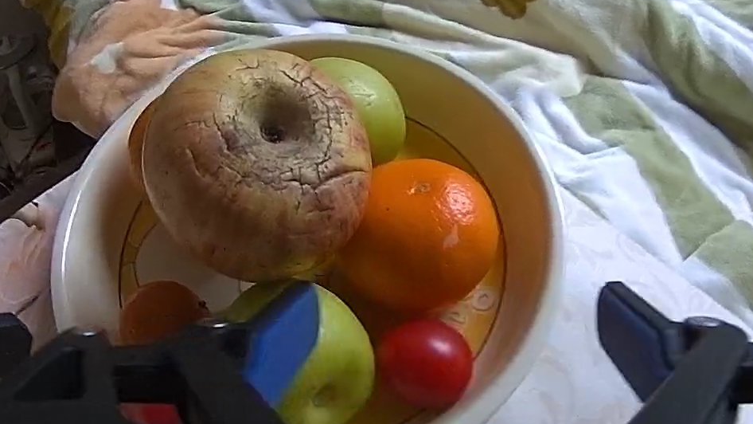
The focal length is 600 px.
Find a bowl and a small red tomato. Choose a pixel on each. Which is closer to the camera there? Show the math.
Bowl: at (111, 245), depth ≈ 21.1 cm
Small red tomato: at (421, 357), depth ≈ 17.4 cm
Comparison: 17.4 < 21.1
Closer to the camera: small red tomato
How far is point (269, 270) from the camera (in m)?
0.156
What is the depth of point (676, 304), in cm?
23.2
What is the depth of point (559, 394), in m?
0.199
